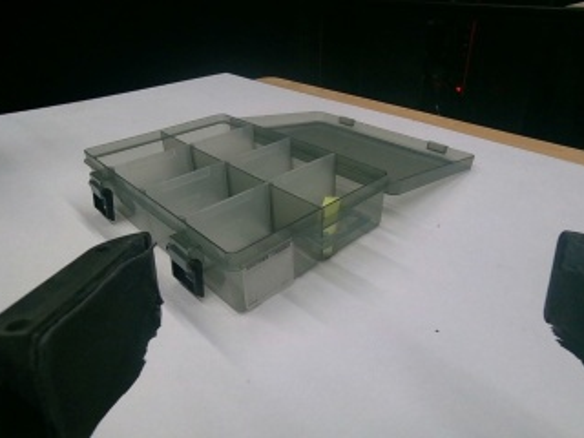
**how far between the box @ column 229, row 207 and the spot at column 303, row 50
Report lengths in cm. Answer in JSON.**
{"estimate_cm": 128.5}

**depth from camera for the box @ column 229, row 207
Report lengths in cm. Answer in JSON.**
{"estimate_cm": 24.1}

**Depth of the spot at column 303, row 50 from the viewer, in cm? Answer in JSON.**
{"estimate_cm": 138.3}

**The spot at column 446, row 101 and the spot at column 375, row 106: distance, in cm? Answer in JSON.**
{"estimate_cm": 149.0}

